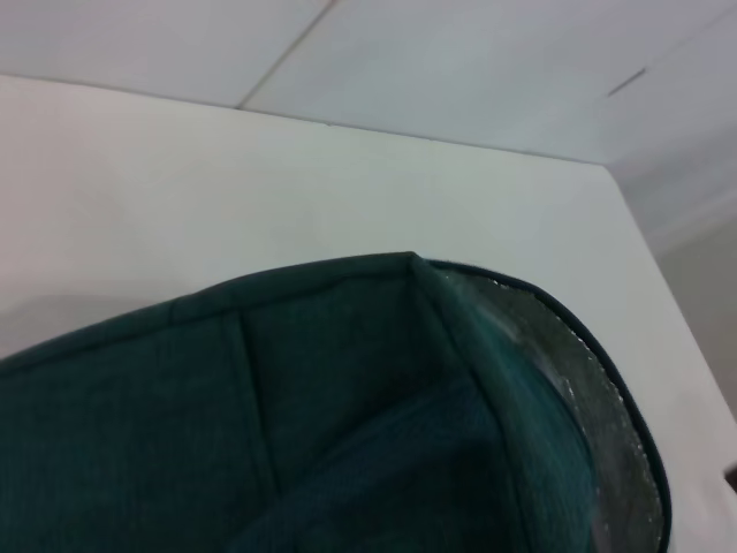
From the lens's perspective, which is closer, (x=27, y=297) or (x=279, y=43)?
(x=27, y=297)

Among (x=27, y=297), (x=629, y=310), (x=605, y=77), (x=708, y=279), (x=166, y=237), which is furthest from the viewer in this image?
(x=708, y=279)

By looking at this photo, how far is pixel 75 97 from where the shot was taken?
1.363 feet

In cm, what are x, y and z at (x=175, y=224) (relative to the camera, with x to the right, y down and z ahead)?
(-11.2, -3.4, 42.4)

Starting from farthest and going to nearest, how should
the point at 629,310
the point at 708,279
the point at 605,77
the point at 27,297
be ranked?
the point at 708,279
the point at 629,310
the point at 605,77
the point at 27,297

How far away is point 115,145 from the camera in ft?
1.377

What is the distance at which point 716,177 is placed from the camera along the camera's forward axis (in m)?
1.133

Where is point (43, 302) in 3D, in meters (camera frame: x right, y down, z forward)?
(-0.157, 0.011, 0.350)

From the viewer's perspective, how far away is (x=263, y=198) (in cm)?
48.4

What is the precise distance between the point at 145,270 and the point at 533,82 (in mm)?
385

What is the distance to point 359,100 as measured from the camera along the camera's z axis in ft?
1.793

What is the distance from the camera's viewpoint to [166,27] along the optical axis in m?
0.395

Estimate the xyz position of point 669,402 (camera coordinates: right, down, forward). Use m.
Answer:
(0.334, 0.133, 0.767)

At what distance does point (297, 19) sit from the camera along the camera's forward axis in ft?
1.396

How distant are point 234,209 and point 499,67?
254mm

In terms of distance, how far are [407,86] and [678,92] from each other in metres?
0.365

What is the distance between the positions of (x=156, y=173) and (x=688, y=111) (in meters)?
0.644

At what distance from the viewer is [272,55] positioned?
0.452 meters

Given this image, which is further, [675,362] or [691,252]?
[691,252]

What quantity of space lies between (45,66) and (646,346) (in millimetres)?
659

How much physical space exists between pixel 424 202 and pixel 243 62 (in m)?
0.220

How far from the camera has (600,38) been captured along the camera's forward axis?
0.576 meters

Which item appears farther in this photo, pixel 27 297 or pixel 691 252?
pixel 691 252
